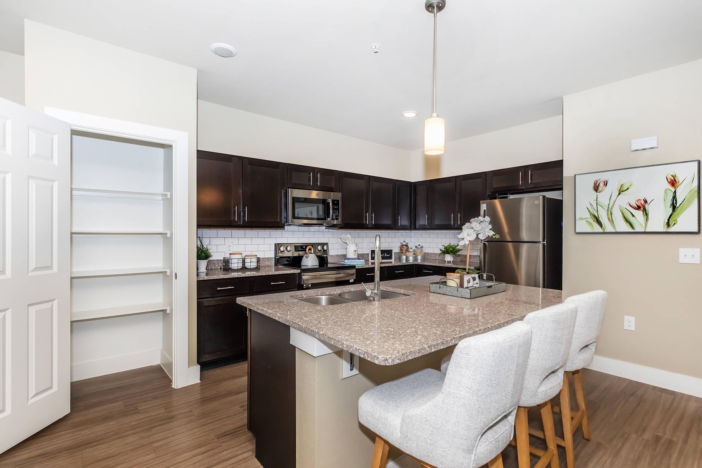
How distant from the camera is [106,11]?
2.22 meters

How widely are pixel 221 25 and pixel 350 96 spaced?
144 cm

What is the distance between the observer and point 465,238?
2135 mm

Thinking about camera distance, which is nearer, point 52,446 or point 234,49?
point 52,446

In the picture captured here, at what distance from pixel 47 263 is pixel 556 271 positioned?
14.0ft

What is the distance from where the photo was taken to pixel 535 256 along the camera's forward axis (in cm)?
350

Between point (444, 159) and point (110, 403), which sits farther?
point (444, 159)

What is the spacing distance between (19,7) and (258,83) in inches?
63.2

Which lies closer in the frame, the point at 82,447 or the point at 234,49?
the point at 82,447

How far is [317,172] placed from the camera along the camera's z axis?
4.27 metres

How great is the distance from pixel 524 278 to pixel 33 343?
3.99 m

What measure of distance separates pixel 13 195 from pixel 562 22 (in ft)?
11.6

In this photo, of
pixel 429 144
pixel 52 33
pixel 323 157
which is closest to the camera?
pixel 429 144

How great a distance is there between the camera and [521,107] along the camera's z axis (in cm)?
376

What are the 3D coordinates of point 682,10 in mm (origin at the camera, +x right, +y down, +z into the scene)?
(2052, -1382, 2164)

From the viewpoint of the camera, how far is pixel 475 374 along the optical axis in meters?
1.02

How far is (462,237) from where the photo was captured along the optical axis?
216cm

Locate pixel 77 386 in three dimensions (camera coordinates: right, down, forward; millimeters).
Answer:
(-2268, 1263, 2898)

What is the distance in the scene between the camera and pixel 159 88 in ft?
9.23

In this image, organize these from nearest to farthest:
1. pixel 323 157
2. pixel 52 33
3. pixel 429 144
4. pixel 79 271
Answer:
pixel 429 144, pixel 52 33, pixel 79 271, pixel 323 157

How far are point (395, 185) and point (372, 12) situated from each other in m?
3.14

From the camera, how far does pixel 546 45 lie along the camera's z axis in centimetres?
254

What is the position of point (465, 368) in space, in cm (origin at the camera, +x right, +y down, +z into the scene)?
(34, 40, 103)
